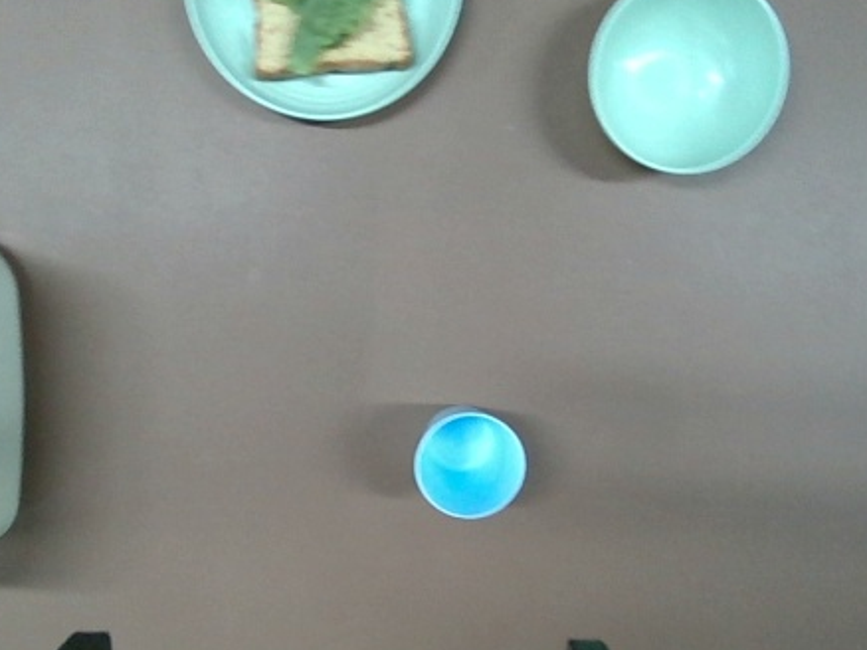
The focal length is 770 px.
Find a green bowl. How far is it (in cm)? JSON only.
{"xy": [687, 60], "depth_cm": 56.2}
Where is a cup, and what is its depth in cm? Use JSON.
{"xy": [468, 460], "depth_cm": 61.3}
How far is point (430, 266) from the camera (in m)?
0.604
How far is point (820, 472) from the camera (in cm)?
62.8
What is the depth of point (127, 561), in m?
0.648
